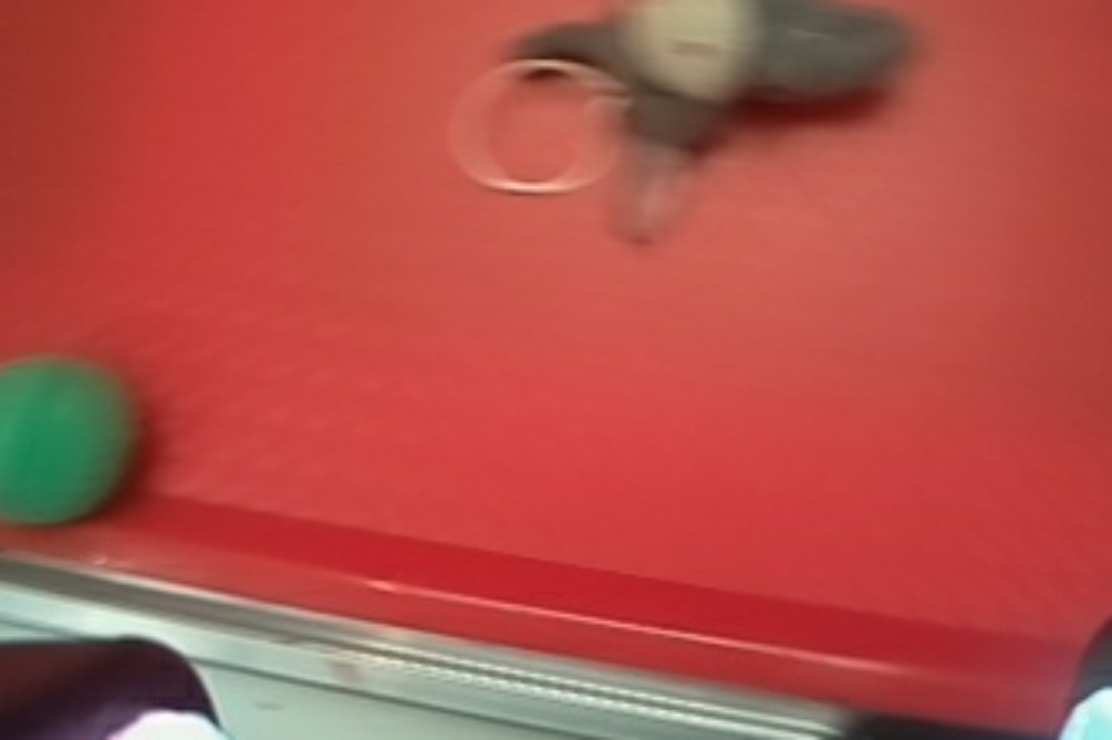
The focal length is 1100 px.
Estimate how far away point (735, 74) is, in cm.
26.0
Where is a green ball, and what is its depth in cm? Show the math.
Location: (41, 433)
Endpoints: (41, 356), (41, 522)
Span in the image = 522 − 356 = 166 px
Real span ≈ 4.0 cm
Depth = focal length × real span ÷ span in the image = 1100 × 4.0 ÷ 166 = 26.5 cm
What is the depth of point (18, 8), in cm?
29.6
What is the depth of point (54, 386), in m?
0.258
